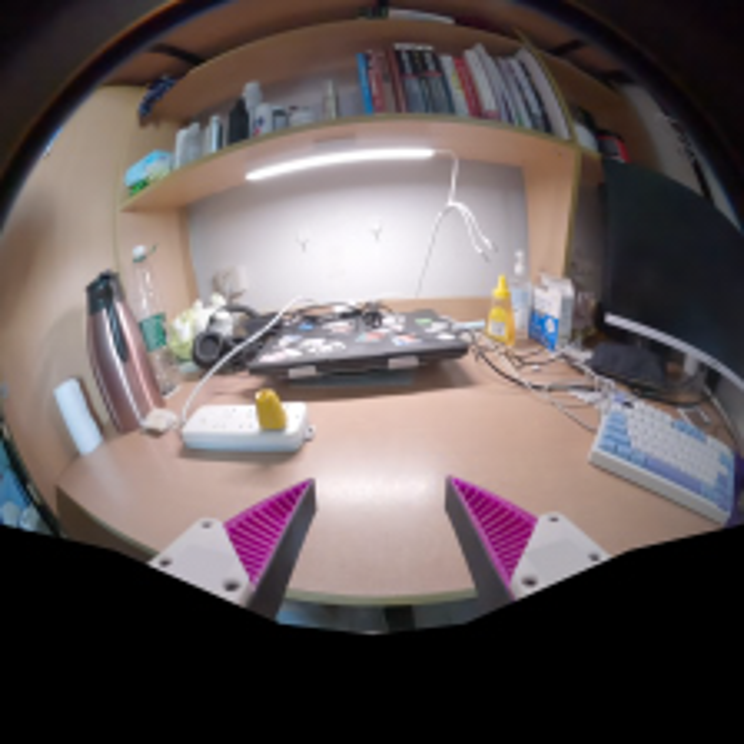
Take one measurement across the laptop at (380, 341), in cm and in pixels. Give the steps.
Real span ≈ 36.5 cm
Endpoints: (255, 352), (461, 335)
Span in pixels = √((461 - 255)² + (352 - 335)²) = 207 px
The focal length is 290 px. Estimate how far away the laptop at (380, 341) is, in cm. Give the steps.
Distance from the camera = focal length · real span / span in pixels = 290 · 36.5 / 207 = 51.1 cm
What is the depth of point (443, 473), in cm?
28.7
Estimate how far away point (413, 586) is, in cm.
17.4
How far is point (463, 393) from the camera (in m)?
0.431
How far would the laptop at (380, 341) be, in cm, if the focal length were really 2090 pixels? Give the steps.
Distance from the camera = focal length · real span / span in pixels = 2090 · 36.5 / 207 = 368.5 cm
